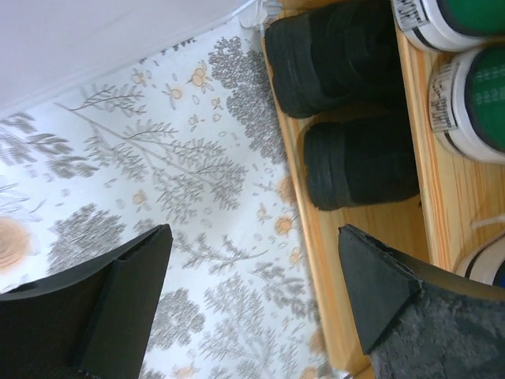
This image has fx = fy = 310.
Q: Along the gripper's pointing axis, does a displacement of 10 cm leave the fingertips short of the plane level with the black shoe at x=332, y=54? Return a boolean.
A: True
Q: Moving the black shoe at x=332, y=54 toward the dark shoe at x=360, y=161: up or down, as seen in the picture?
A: Down
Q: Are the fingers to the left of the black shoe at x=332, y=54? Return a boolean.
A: True
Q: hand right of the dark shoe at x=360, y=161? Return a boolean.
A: False
